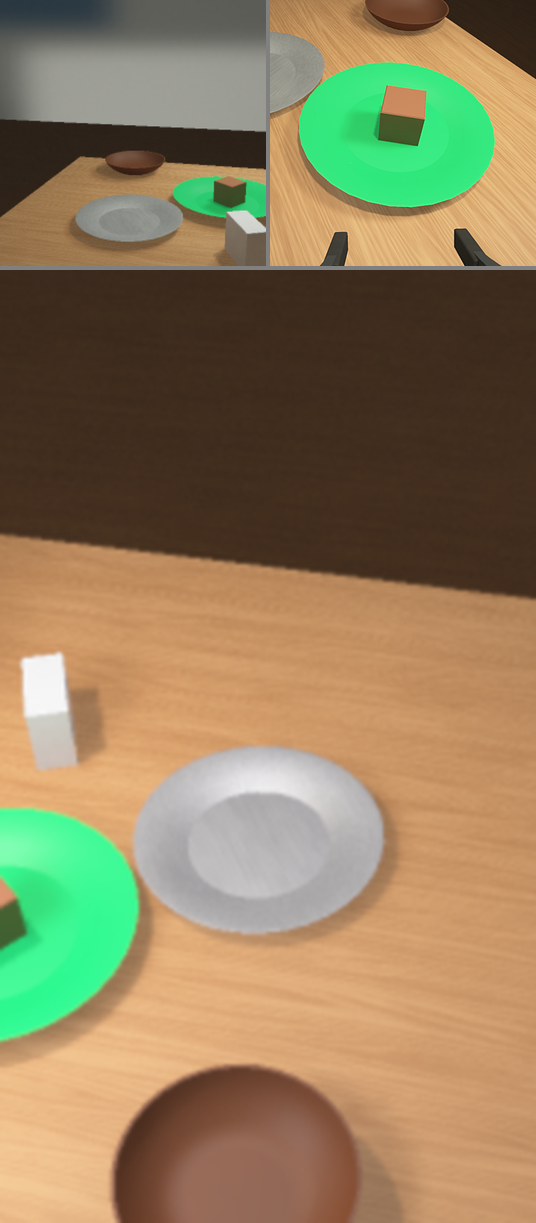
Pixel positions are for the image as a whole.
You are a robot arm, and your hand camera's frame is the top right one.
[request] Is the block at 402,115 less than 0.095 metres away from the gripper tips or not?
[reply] nope
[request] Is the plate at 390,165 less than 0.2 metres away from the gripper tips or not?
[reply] yep
